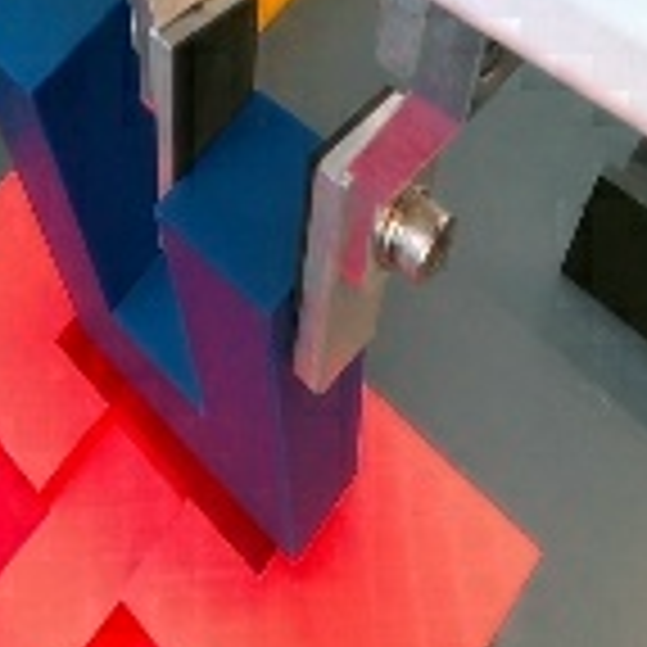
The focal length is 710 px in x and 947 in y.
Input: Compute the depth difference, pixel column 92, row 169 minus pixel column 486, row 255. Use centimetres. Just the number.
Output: -15.5
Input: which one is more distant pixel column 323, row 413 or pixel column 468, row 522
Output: pixel column 468, row 522
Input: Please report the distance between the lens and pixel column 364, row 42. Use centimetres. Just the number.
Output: 40.0
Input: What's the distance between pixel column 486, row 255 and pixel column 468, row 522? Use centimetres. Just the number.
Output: 13.4
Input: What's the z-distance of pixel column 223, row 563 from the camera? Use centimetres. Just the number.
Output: 22.3
